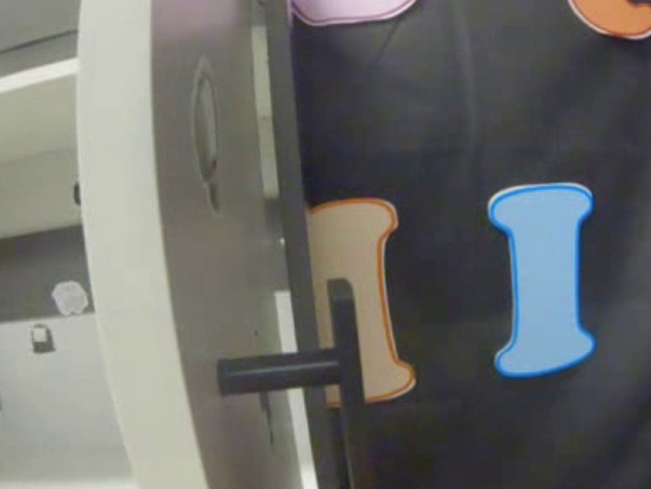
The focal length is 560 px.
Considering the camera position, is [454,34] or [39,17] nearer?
[39,17]

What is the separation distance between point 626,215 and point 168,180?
73.4cm

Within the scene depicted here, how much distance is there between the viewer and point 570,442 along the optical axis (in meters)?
0.709

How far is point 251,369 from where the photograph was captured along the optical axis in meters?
0.126

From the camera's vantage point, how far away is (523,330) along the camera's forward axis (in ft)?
2.303

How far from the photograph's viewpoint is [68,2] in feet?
1.661

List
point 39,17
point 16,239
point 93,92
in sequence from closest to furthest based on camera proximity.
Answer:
point 93,92
point 39,17
point 16,239

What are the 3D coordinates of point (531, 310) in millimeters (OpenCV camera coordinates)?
(282, 97, 699)

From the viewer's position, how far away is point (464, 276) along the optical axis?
0.703m

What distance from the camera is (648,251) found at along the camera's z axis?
67.8cm

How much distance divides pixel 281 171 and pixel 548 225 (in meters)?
0.485

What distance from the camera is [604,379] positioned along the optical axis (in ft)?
2.283

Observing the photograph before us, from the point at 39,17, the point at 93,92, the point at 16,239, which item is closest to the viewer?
the point at 93,92

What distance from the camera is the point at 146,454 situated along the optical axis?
0.319 feet

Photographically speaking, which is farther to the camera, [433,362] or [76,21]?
[433,362]

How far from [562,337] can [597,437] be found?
0.202 meters

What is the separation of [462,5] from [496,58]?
0.335 feet

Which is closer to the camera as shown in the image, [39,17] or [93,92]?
[93,92]

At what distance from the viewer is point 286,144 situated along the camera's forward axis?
1.086 ft

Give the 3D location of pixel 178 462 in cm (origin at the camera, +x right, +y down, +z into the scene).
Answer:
(-3.1, 4.8, 9.8)

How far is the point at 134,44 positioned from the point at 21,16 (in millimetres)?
580

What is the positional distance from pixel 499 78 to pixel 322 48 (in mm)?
242

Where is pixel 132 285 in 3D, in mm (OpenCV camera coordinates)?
(-36, 8, 97)
